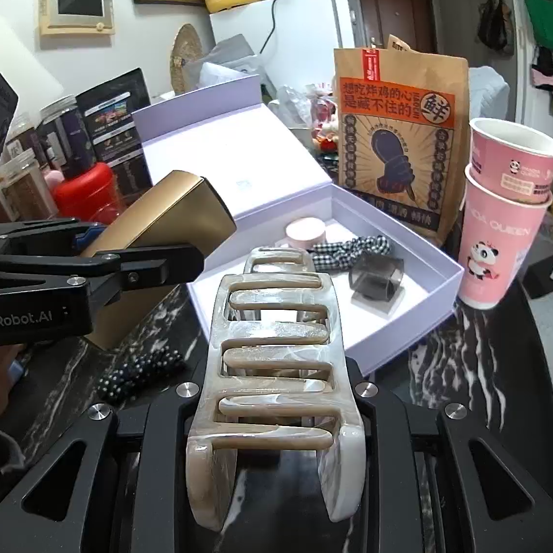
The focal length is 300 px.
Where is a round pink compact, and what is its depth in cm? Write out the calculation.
Pixel: (306, 232)
Opposite edges: (285, 233), (325, 233)
Size in the image = 325 - 285 = 40 px
Physical size: about 5.1 cm
Distance from the camera = focal length * physical size / size in the image = 300 * 5.1 / 40 = 38.2 cm
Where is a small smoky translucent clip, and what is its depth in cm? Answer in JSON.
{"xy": [377, 283], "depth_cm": 27.7}
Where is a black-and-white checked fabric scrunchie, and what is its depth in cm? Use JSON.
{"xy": [351, 249], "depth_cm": 33.7}
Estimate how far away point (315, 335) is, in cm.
9.9
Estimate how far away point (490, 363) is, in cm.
21.1
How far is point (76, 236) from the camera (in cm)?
14.9
